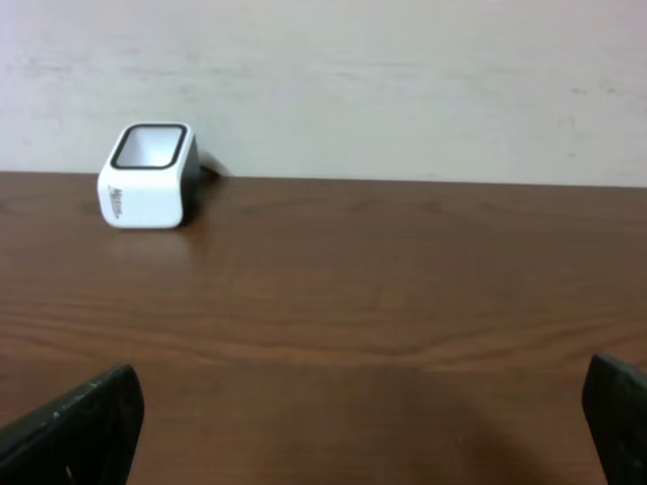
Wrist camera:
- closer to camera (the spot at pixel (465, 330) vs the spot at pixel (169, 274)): spot at pixel (465, 330)
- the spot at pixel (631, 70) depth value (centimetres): 50.4
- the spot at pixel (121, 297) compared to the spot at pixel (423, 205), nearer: spot at pixel (121, 297)
